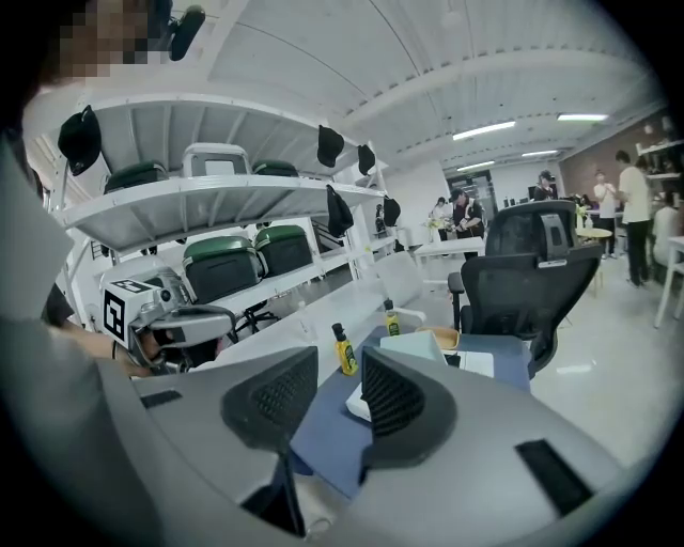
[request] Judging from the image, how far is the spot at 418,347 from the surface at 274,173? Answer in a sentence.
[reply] The real-world distance between the spot at 418,347 and the surface at 274,173 is approximately 1019 mm.
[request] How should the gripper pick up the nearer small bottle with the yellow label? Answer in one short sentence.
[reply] Close the jaws gently around the middle of its body and keep it upright as you lift.
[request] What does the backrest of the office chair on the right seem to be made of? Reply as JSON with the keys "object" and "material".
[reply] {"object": "office chair backrest", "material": "black mesh"}
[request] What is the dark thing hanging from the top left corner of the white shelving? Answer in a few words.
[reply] A black cap
